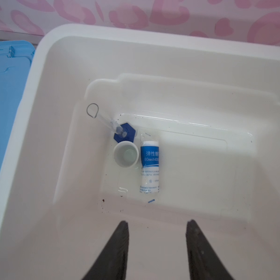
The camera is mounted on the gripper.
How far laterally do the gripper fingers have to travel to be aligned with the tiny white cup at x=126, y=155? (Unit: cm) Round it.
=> 5cm to the left, approximately.
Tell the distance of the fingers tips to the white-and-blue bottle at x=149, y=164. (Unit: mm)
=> 172mm in a straight line.
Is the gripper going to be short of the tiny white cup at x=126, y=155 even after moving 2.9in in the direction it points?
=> Yes.
